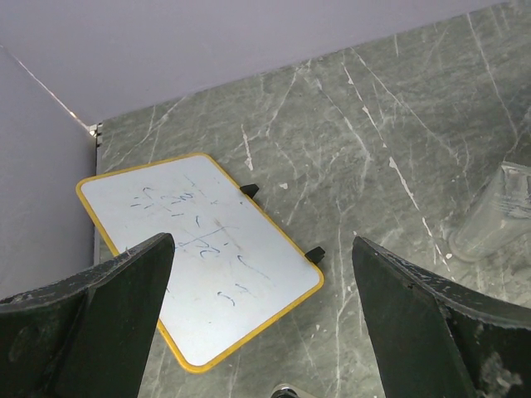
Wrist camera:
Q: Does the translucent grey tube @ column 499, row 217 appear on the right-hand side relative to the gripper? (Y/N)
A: Y
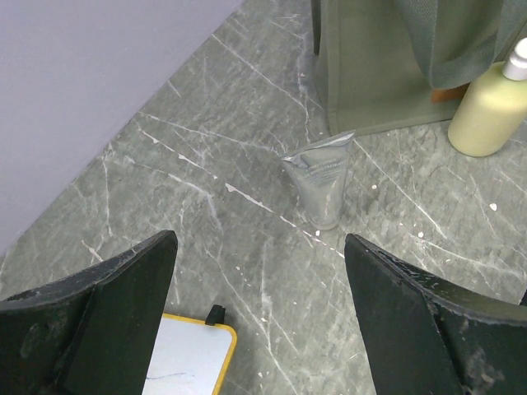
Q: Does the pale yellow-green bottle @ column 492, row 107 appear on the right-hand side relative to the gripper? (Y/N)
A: Y
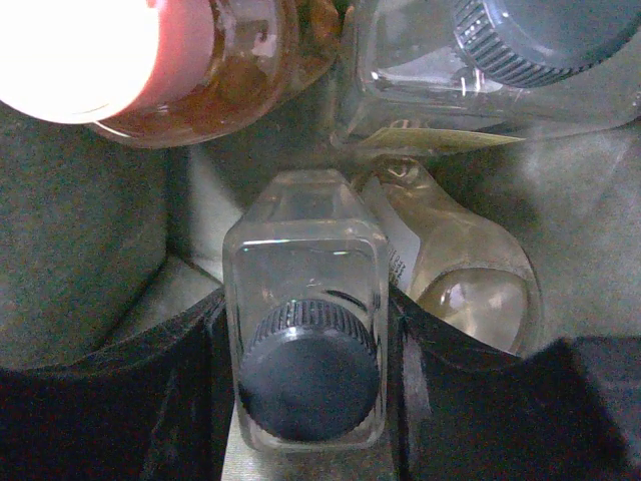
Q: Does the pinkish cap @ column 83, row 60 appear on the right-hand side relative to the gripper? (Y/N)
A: N
